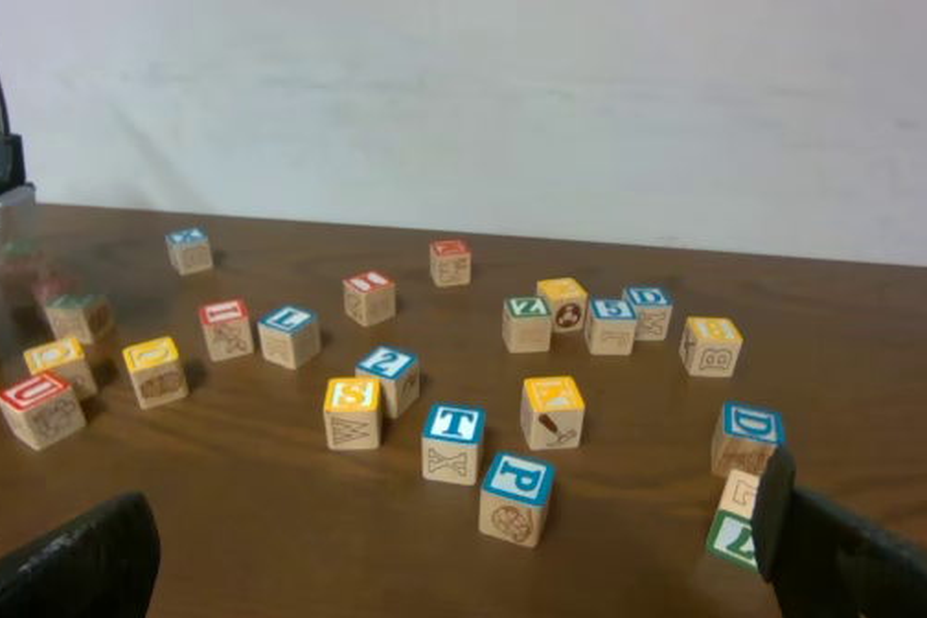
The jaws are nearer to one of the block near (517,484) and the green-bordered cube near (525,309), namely the block.
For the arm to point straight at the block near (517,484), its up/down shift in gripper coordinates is 0.112 meters down.
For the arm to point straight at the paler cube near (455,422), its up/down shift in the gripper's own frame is 0.106 meters down.
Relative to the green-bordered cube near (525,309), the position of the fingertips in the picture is lower.
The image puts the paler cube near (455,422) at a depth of 0.317 meters.
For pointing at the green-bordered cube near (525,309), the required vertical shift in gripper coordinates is down.
